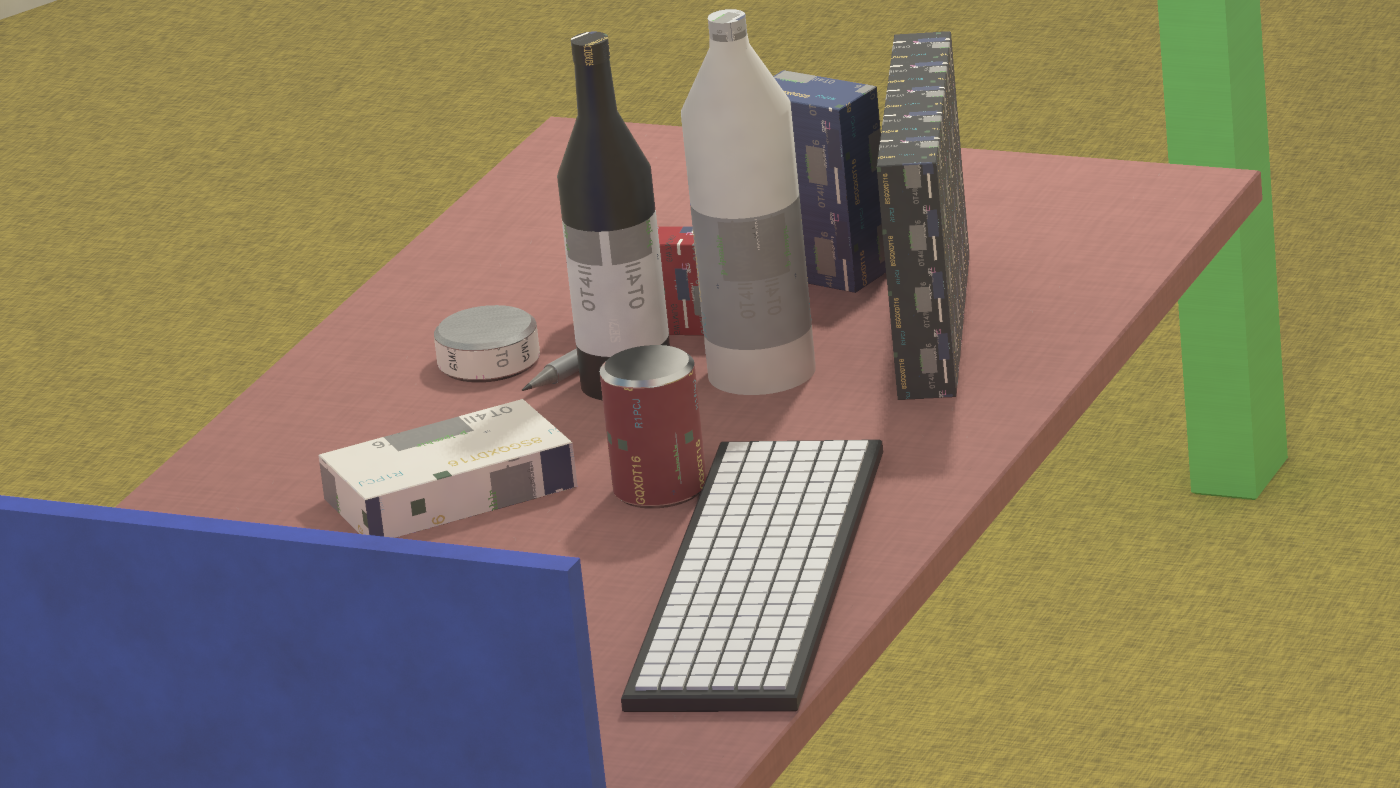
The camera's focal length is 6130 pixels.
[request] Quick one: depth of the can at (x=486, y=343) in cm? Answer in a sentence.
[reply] From the lens, the can at (x=486, y=343) is about 501 centimeters away.
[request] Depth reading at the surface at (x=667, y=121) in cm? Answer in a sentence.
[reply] The distance between the lens and the surface at (x=667, y=121) is 798 centimeters.
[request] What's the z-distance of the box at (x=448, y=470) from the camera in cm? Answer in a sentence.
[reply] Seen from the camera, the box at (x=448, y=470) lies at a depth of 478 centimeters.
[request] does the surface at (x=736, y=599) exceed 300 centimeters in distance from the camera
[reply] Yes
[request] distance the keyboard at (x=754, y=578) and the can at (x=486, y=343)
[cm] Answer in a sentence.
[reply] distance from the keyboard at (x=754, y=578) to the can at (x=486, y=343) is roughly 49 centimeters
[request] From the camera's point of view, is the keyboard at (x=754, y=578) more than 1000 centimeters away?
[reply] No
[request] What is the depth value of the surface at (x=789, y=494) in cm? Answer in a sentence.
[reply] From where the picture was taken, the surface at (x=789, y=494) is about 473 centimeters away.
